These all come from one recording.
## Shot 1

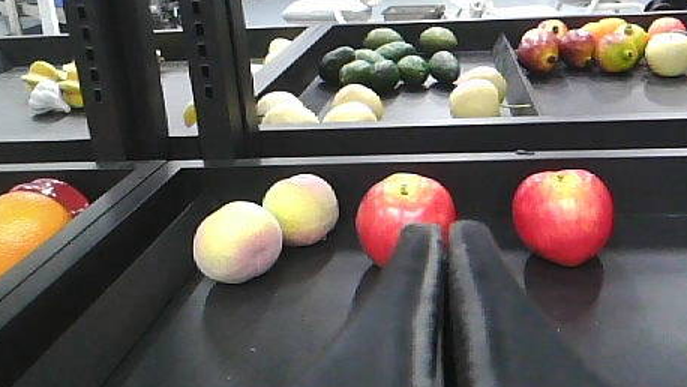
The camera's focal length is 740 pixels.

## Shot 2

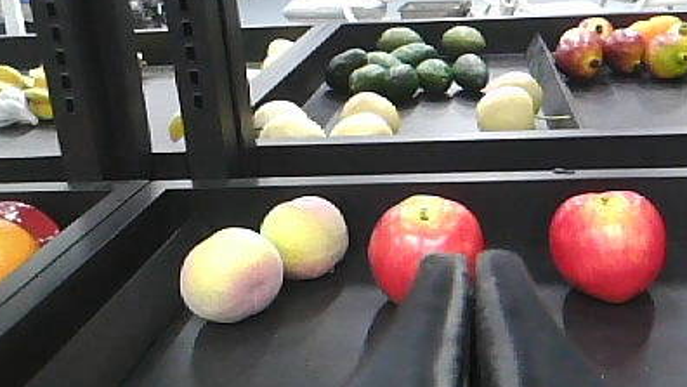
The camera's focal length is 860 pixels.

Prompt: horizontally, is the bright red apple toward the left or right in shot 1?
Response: right

